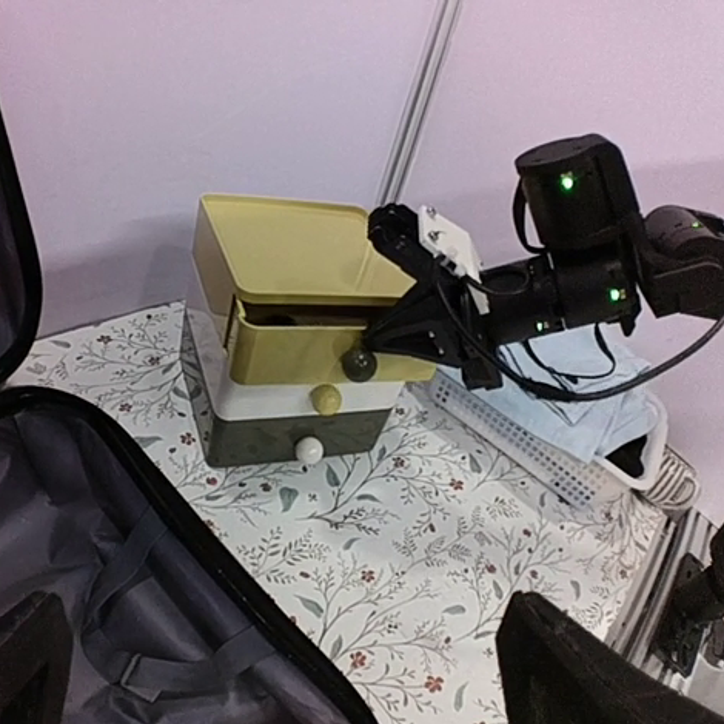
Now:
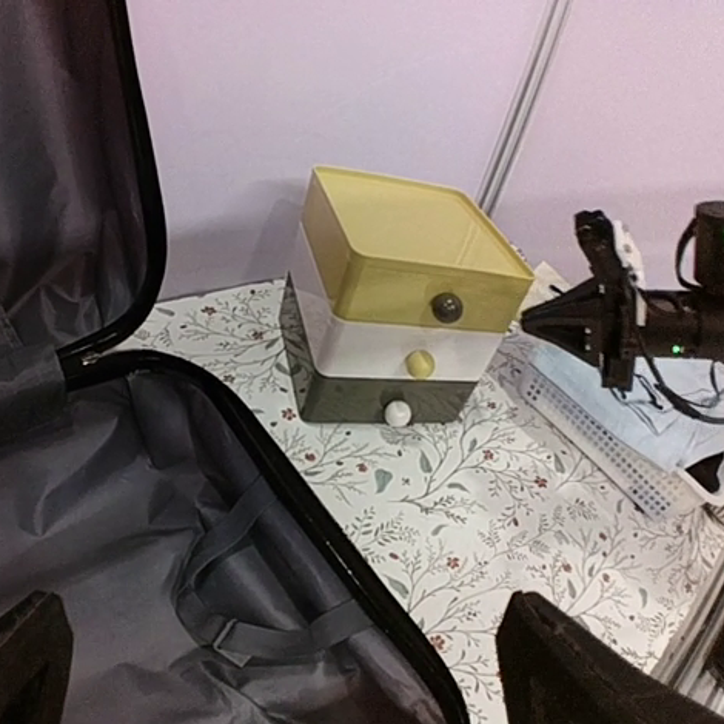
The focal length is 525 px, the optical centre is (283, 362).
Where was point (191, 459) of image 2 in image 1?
[88, 493]
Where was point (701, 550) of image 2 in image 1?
[634, 534]
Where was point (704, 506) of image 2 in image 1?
[631, 490]
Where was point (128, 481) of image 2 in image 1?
[28, 520]
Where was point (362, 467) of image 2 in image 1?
[266, 487]
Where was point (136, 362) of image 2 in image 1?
[19, 400]
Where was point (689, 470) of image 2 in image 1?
[609, 458]
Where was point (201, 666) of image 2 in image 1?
[112, 704]
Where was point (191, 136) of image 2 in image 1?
[72, 163]
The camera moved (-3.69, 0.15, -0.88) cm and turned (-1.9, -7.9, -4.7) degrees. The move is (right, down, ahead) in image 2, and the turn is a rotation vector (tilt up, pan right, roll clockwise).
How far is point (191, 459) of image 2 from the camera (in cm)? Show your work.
In image 1: (88, 493)
Lens distortion: too large to triangulate
Estimated depth ≈ 46.6 cm
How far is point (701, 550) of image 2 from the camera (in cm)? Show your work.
In image 1: (634, 534)
Lens distortion: too large to triangulate
Estimated depth ≈ 51.9 cm
